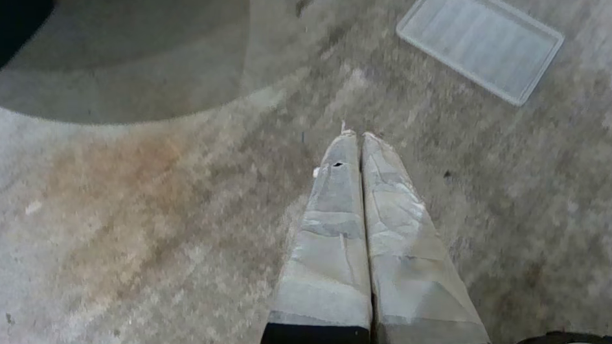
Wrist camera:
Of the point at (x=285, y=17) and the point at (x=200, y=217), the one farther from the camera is the point at (x=285, y=17).
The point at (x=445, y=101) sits 29.1 inches from the camera.
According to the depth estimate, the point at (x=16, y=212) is 27.5 inches from the camera.
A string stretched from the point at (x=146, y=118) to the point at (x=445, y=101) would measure 20.8 inches.
